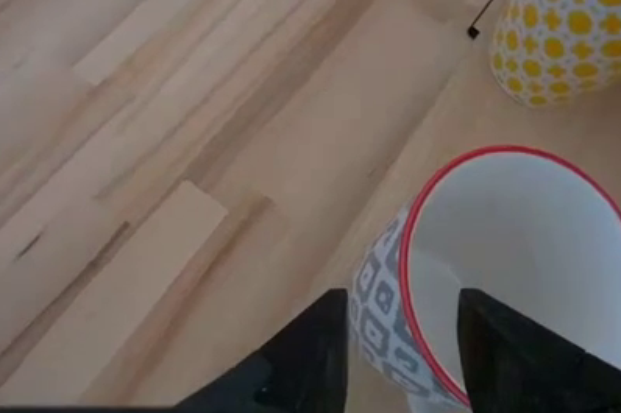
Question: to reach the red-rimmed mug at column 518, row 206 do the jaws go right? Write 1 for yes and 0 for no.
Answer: 1

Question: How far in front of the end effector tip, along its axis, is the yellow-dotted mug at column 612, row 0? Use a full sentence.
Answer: The along-axis distance from the fingertips to the yellow-dotted mug at column 612, row 0 works out to 133 millimetres.

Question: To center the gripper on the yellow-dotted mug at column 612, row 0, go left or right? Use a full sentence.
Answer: For alignment with the yellow-dotted mug at column 612, row 0, the direction of travel is right.

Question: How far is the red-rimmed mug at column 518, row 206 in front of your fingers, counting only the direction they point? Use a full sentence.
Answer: To be level with the red-rimmed mug at column 518, row 206, the gripper must still advance 47 millimetres.

